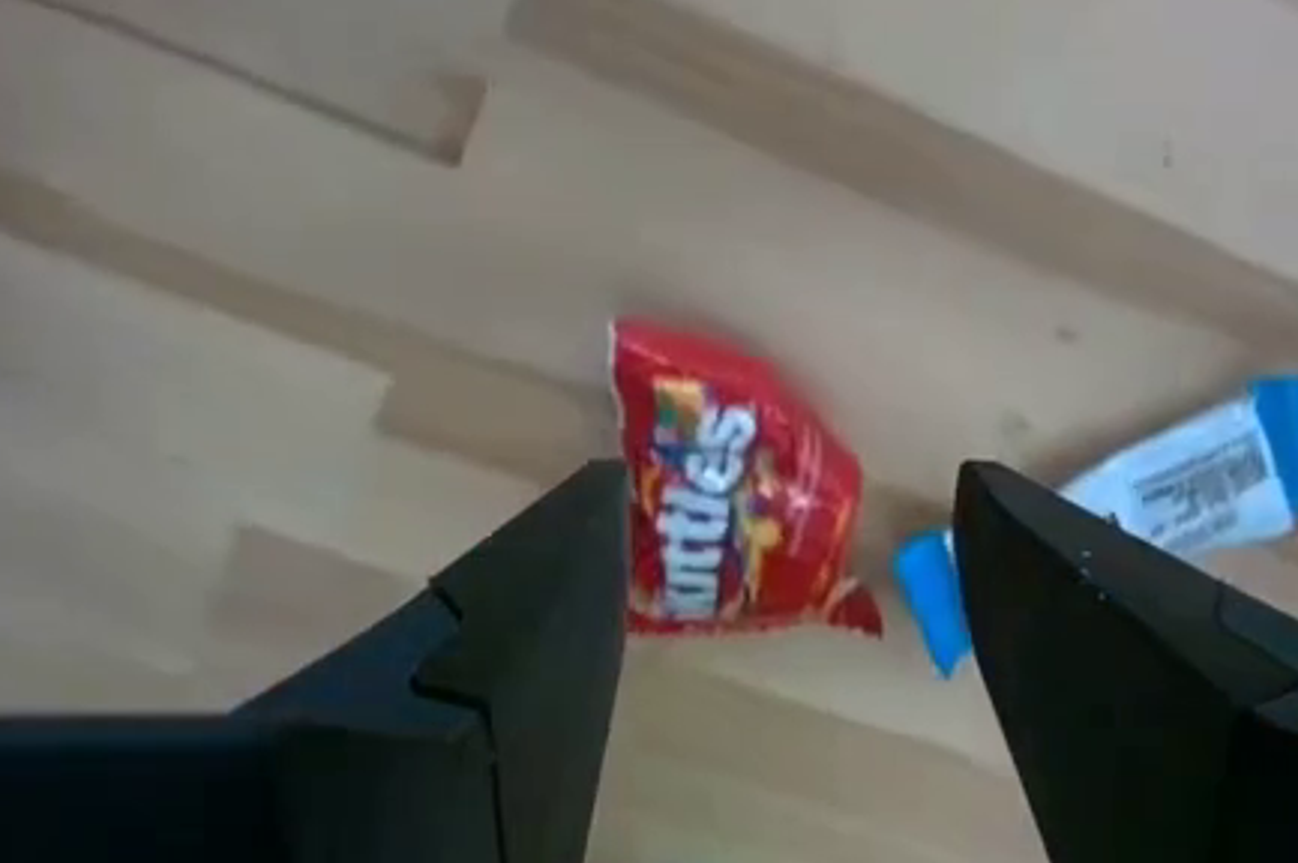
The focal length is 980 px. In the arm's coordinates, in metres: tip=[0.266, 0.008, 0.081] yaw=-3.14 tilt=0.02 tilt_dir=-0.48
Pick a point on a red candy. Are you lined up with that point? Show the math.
Red candy: at (747, 477)
Where the gripper would land: (789, 289)
Error right in the image ≈ -0.008 m
Error up in the image ≈ -0.029 m
Image right, in the arm's axes = (cos(yaw), sin(yaw)) = (cos(-3.14), sin(-3.14)) = (-1.000, -0.002)
Image up, in the arm's axes = (-sin(yaw), cos(yaw)) = (0.002, -1.000)
Move = error right × image right + error up × image up = -0.008 × (-1.000, -0.002) + (-0.029) × (0.002, -1.000) = (0.008, 0.029) m
Goal = tip + move = (0.266, 0.008) + (0.008, 0.029) = (0.274, 0.037) m
Length of the move = √(0.008² + 0.029²) = 0.030 m
Lined up (within 0.02 m)? 0.030 ≥ 0.02, so no
